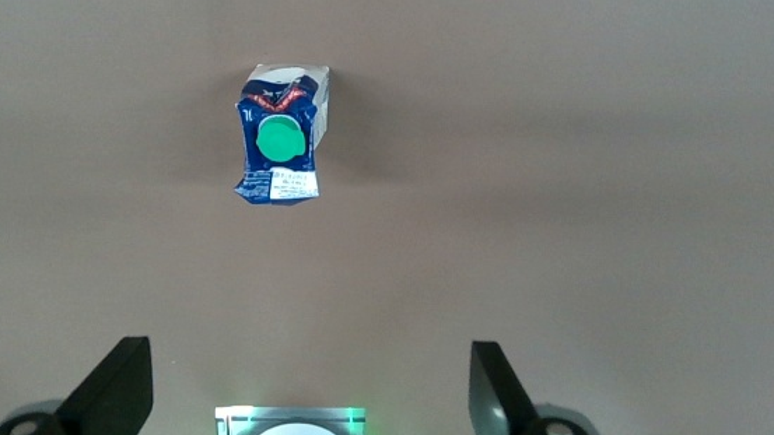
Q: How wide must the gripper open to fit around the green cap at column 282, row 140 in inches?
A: 1.3
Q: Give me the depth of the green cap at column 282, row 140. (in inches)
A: 15.3
